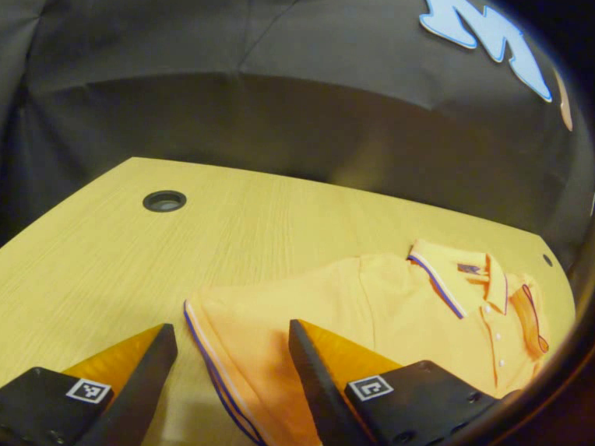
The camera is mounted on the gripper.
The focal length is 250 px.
- Camera distance of the spot at pixel (61, 320)?
- 107 mm
- depth of the spot at pixel (371, 237)
- 309 mm
- Estimate the distance between the camera and the spot at pixel (281, 365).
- 141 mm
- Which one is farther, camera-wise: the spot at pixel (385, 103) or the spot at pixel (368, 276)?
- the spot at pixel (385, 103)
- whats closer to the camera the spot at pixel (228, 230) or the spot at pixel (186, 328)
- the spot at pixel (186, 328)
